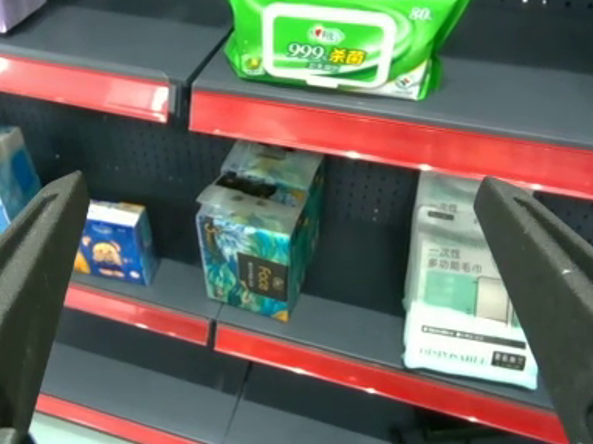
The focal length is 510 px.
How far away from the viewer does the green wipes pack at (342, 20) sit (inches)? Approximately 16.9 in.
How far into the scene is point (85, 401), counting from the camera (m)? Approximately 0.970 m.
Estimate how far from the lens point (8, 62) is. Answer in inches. Approximately 20.1 in.
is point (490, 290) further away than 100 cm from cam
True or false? False.
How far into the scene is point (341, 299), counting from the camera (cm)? Approximately 80.5 cm.
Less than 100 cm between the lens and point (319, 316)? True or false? True.
